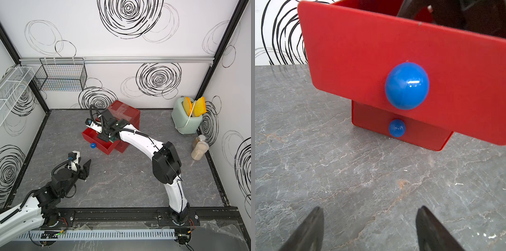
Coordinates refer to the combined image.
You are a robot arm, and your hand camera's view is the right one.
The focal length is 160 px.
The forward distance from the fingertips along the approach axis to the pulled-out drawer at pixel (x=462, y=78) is 4cm.
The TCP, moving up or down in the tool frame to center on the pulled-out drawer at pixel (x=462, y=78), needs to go 7cm up.
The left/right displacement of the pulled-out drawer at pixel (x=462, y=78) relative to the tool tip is 6cm right.
